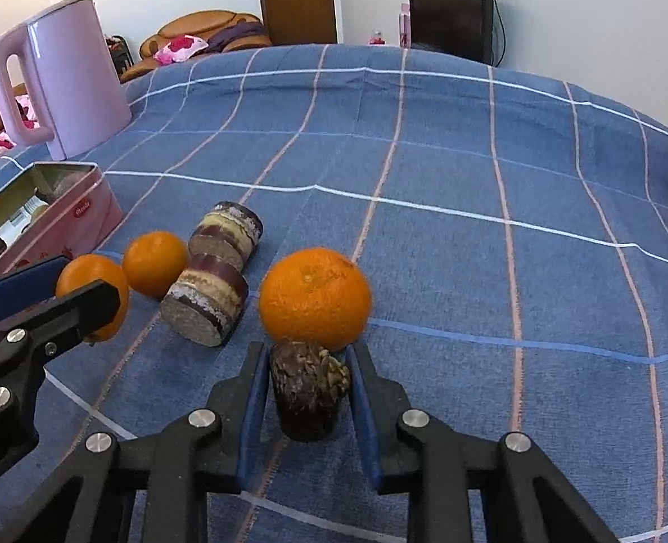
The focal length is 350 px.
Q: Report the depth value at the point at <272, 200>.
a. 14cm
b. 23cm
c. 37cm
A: b. 23cm
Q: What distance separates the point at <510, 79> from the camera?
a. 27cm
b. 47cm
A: a. 27cm
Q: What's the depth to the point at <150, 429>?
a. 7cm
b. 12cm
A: b. 12cm
